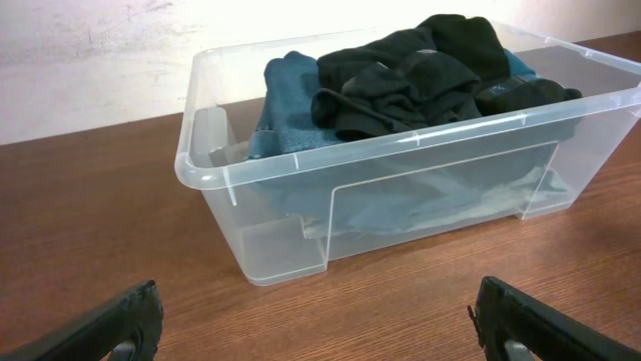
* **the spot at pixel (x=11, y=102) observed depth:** 50.3 centimetres.
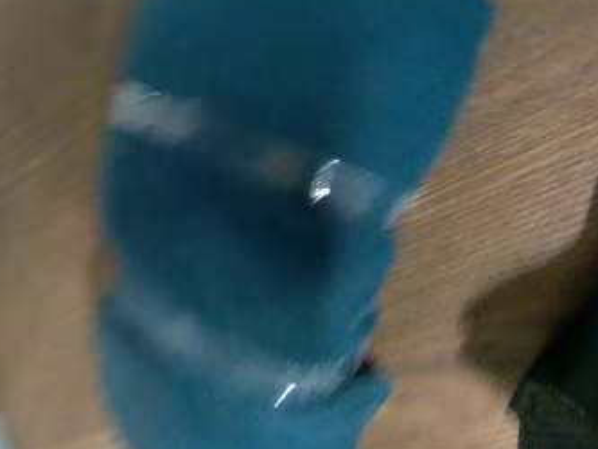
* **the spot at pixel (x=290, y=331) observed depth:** 19.2 centimetres.
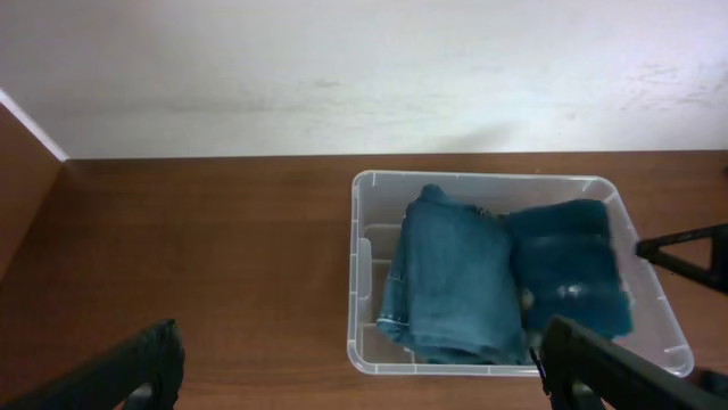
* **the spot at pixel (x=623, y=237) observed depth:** 51.1 centimetres.
